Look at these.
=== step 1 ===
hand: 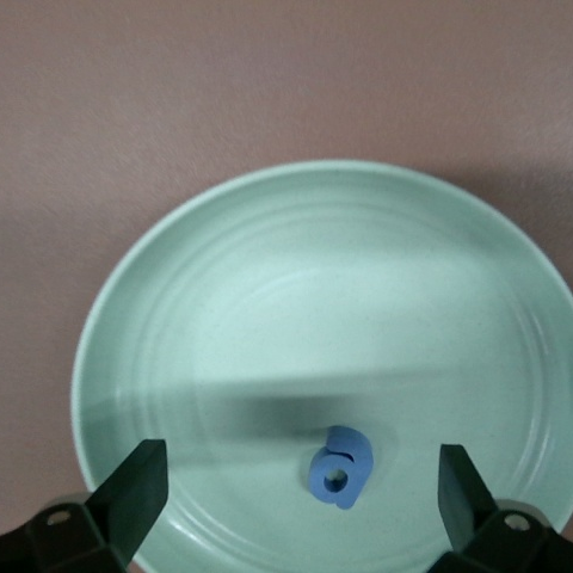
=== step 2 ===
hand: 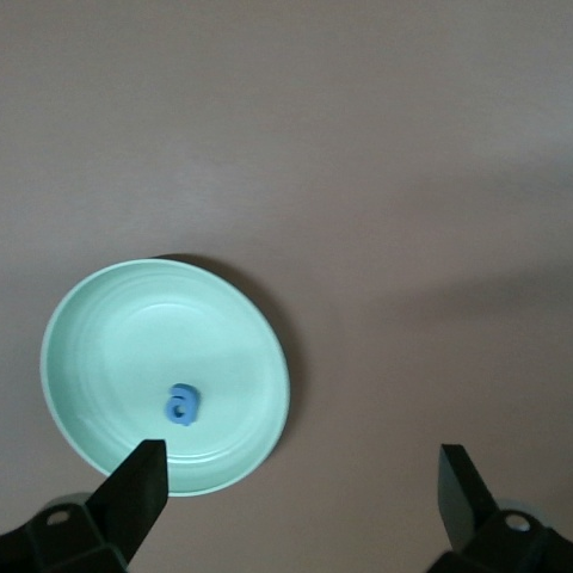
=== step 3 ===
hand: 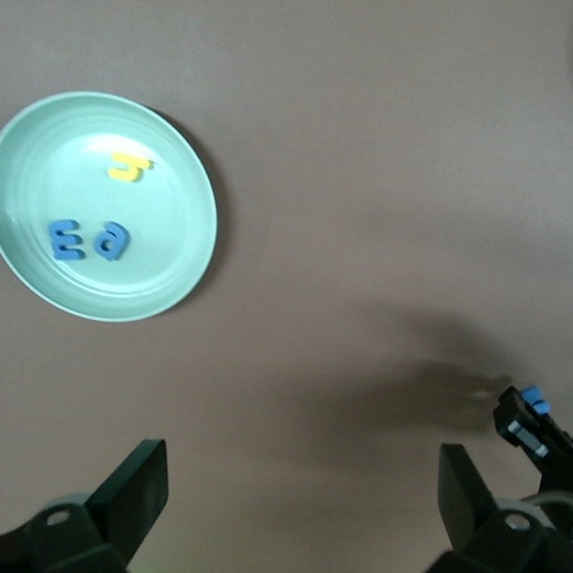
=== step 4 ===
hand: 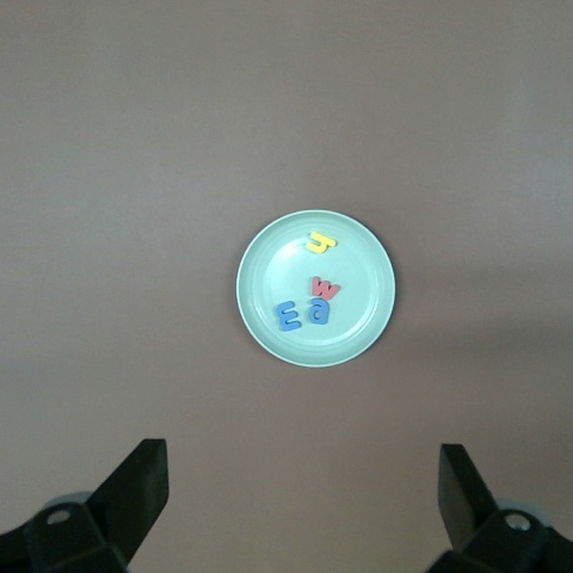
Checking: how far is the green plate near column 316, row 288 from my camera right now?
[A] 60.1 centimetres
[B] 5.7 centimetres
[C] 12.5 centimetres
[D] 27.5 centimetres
[A] 60.1 centimetres

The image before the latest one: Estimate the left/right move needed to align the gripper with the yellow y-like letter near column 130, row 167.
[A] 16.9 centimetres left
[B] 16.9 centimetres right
[A] 16.9 centimetres left

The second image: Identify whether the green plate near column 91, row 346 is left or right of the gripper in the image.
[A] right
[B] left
[B] left

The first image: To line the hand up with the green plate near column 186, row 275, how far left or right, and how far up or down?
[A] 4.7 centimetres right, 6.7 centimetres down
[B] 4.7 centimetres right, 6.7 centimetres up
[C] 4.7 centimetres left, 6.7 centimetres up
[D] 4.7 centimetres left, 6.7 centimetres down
[C] 4.7 centimetres left, 6.7 centimetres up

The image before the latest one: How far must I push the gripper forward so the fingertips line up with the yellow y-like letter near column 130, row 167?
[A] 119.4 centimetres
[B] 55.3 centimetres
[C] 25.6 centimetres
[C] 25.6 centimetres

